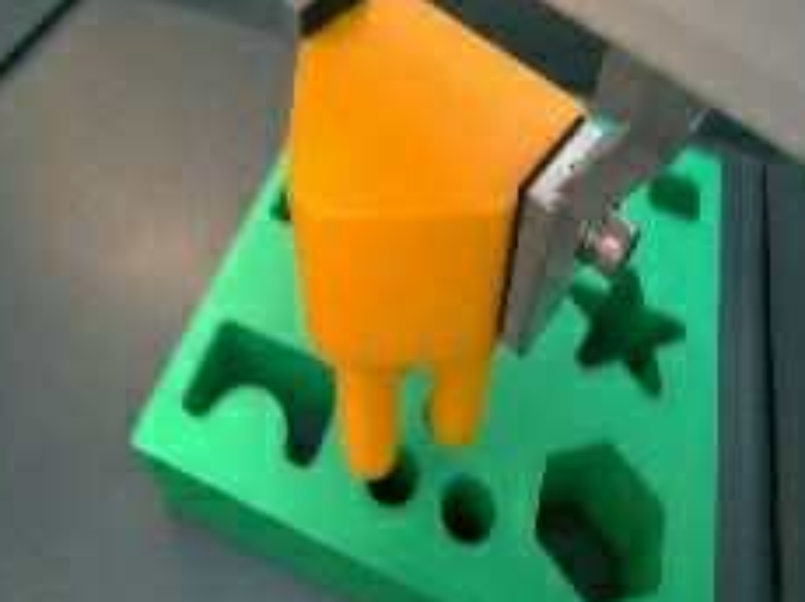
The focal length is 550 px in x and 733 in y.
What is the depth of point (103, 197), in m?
0.347
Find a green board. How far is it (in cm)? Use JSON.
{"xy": [533, 558], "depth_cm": 20.6}
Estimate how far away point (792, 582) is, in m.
0.244
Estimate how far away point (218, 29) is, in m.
0.431
